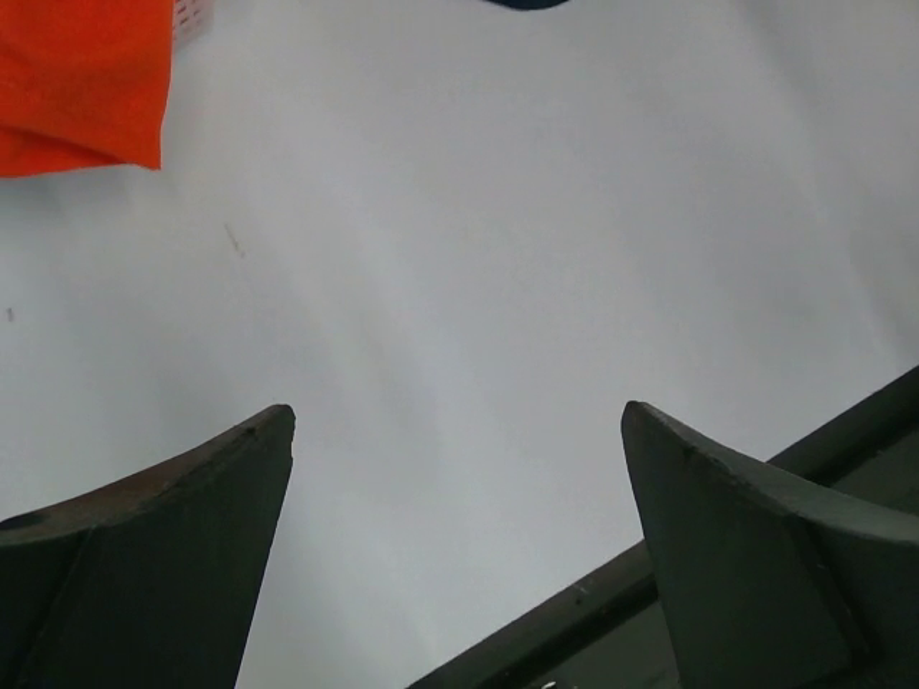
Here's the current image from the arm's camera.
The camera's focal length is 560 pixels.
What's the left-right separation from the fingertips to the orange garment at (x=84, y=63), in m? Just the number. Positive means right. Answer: -0.156
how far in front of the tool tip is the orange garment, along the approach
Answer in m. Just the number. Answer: 0.158
